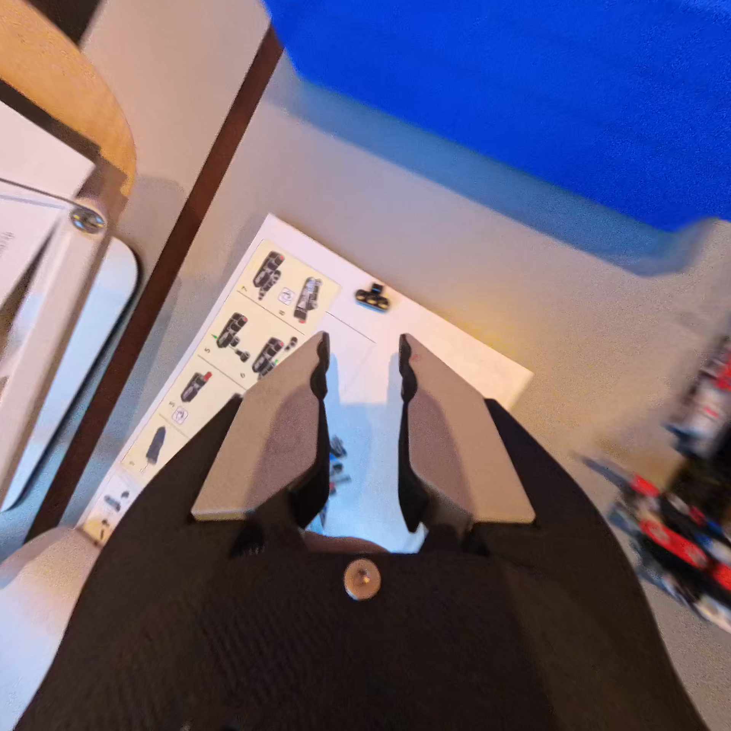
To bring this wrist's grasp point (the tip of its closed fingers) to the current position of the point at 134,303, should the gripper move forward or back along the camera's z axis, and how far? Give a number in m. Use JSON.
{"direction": "forward", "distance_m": 0.072}

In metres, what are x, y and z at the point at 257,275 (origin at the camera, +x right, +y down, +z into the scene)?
(-0.072, -0.060, 0.206)

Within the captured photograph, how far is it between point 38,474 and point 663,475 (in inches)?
15.85

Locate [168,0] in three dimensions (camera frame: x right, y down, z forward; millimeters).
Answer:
(-157, -291, 245)

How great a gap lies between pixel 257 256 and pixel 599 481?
0.246m

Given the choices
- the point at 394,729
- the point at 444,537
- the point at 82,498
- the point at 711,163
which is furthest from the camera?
the point at 82,498

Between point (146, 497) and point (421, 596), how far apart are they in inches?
2.33

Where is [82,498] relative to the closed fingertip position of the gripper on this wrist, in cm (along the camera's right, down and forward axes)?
(-19.9, 10.8, 6.3)

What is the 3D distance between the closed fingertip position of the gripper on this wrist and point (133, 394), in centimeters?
18.0

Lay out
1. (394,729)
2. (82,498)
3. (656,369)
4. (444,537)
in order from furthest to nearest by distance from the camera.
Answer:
1. (82,498)
2. (656,369)
3. (444,537)
4. (394,729)

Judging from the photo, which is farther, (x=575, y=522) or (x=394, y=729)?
(x=575, y=522)

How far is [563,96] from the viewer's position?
13.5 cm

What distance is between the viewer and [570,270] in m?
0.181

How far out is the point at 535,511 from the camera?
6.4 centimetres

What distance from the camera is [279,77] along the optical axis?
223 millimetres

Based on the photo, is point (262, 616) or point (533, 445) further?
point (533, 445)

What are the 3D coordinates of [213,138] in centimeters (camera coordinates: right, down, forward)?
(-11.3, -16.8, 22.7)

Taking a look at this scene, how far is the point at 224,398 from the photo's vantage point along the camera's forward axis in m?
0.202

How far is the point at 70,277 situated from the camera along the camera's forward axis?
14.5 cm

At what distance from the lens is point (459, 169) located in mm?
197

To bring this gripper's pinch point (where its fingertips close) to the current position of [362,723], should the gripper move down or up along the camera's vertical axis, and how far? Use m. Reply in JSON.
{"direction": "down", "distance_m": 0.058}

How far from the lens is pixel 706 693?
0.503ft

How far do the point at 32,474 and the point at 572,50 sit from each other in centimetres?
39.4

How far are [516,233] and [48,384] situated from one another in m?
0.271

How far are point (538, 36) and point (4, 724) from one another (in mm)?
427

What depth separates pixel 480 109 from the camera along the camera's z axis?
0.165 m
